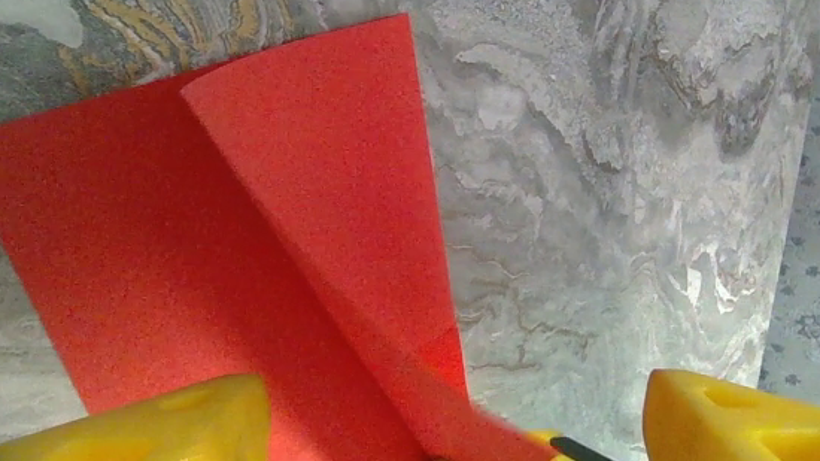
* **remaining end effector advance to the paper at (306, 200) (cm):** 5.6
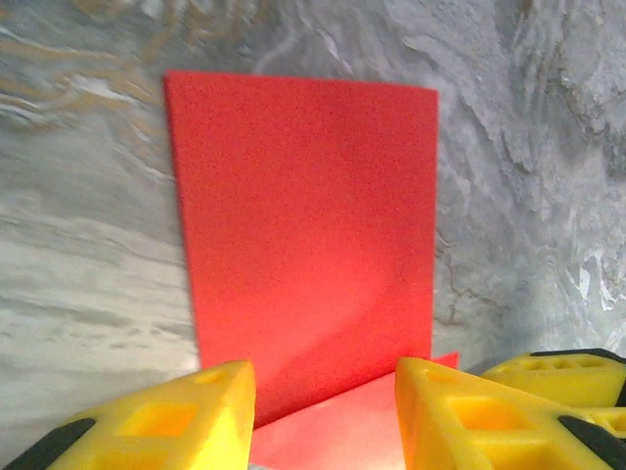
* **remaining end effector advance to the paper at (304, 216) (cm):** 3.9
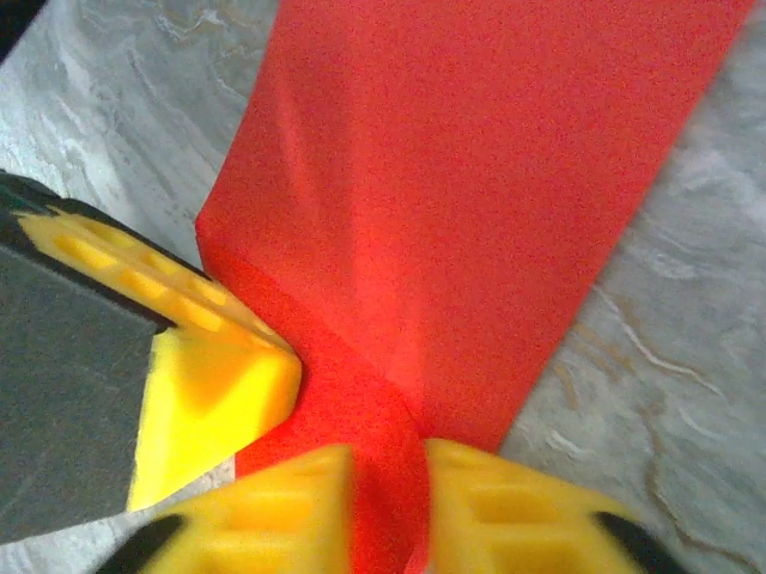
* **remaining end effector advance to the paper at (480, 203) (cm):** 2.2
